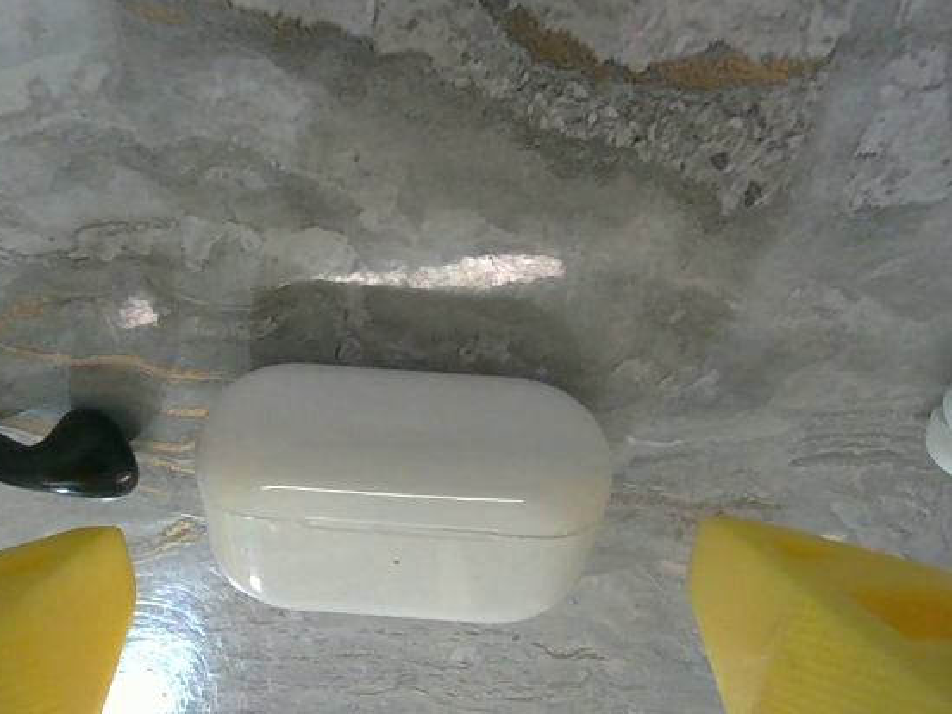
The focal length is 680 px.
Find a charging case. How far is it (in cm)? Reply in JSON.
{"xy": [402, 490], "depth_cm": 8.8}
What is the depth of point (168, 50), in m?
0.078
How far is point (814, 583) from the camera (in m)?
0.069
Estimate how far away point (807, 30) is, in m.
0.074
